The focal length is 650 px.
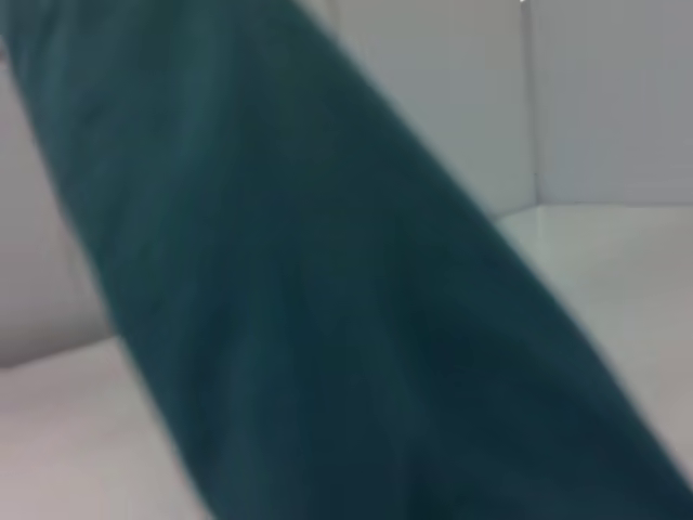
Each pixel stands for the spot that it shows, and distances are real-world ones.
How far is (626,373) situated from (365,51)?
63.8 cm

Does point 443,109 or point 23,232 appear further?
point 443,109

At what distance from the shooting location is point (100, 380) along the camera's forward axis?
0.58 meters

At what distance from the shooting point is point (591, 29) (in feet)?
3.44

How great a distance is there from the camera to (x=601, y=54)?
1.04 metres

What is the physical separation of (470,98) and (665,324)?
24.31 inches

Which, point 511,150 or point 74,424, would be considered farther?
point 511,150

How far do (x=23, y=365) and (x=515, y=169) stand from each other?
83.4 cm

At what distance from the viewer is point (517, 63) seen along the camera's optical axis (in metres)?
1.14

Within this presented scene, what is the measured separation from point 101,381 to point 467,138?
716mm

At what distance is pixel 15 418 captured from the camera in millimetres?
520

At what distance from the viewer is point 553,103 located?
3.687 ft

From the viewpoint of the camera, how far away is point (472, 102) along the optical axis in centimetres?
108.0

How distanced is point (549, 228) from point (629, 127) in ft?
0.67

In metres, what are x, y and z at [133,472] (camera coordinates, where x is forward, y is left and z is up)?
(0.407, 0.134, -0.129)

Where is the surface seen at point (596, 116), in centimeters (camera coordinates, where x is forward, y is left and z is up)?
(107.1, -39.4, 23.7)

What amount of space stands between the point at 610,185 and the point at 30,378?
0.89m

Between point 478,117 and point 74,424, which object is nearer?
point 74,424

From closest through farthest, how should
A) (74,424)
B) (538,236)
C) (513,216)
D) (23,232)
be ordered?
(74,424) → (23,232) → (538,236) → (513,216)

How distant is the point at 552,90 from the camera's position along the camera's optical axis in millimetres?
1118

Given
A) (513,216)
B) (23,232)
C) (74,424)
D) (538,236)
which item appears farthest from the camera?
(513,216)

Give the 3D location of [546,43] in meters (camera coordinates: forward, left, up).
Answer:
(1.111, -0.325, 0.368)

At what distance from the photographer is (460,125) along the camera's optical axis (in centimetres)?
106.9
